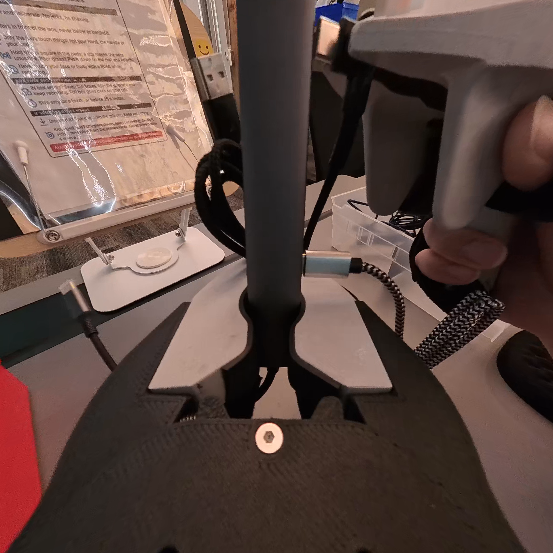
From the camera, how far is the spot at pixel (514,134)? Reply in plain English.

0.07 meters from the camera.

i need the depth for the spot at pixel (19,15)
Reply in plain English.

The depth is 0.21 meters.

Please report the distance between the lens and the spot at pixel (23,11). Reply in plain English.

0.22 meters or so.

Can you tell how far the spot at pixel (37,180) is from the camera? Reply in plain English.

Looks like 0.24 meters.

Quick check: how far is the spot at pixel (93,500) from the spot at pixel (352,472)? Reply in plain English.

That's roughly 0.05 meters.

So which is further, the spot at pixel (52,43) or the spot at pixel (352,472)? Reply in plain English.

The spot at pixel (52,43), by depth.

